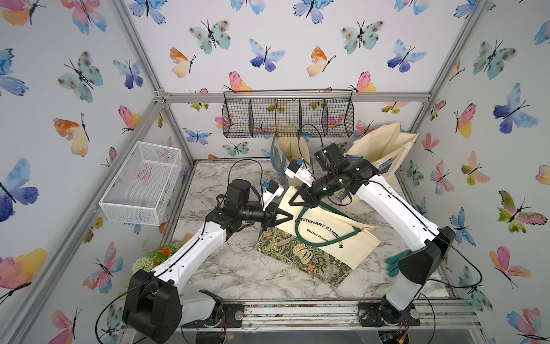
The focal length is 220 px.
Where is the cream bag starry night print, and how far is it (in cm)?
(388, 142), 107.2 cm
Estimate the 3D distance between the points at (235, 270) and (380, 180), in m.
0.648
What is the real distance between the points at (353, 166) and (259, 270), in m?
0.572
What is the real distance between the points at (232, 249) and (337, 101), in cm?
78.2
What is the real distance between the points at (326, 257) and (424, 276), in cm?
33.7
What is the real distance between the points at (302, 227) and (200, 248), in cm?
34.7
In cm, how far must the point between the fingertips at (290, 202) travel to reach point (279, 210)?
5.4
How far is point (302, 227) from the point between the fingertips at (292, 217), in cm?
5.4
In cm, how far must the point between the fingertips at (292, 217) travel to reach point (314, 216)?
7.5
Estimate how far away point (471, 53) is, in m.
0.791
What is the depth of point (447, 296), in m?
0.801
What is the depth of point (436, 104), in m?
0.951
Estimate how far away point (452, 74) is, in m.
0.857
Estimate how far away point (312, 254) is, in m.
0.759
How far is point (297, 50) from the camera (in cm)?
84.0
